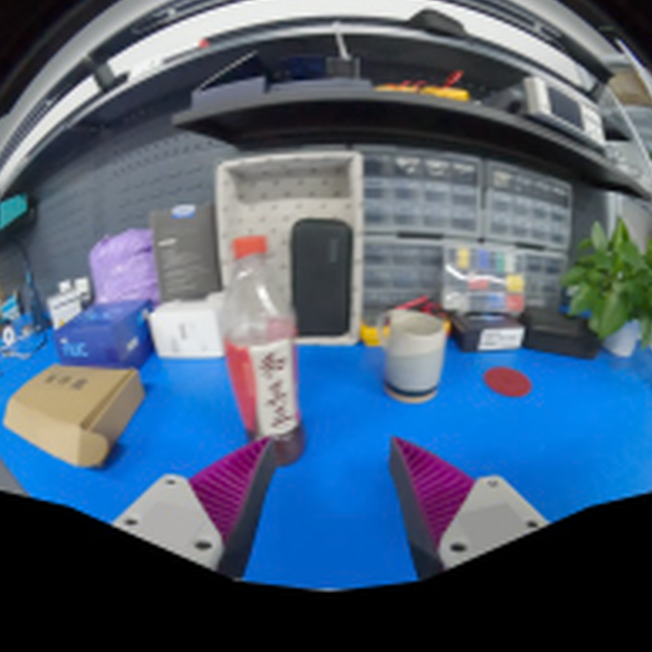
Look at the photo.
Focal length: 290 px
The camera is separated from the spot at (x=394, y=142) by 63.8 cm.
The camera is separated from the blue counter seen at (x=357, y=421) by 40.6 cm.
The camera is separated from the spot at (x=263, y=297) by 26.1 cm.
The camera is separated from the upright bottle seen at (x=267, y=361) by 27.0 cm.
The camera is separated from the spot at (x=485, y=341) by 58.0 cm.
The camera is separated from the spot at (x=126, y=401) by 38.1 cm.
